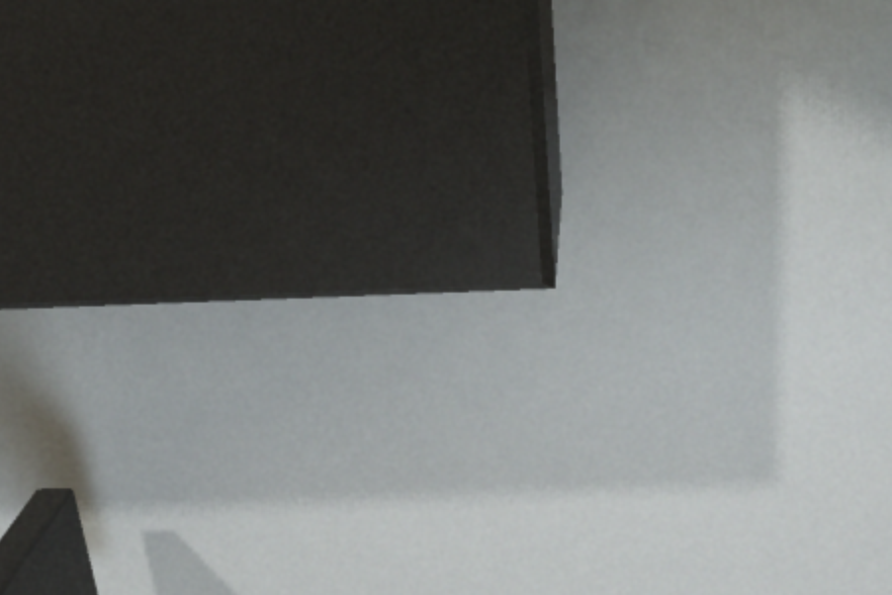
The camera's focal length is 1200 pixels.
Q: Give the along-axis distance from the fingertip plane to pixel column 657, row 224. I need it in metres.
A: 0.005 m
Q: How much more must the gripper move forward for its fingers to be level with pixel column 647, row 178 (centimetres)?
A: 0.5 cm
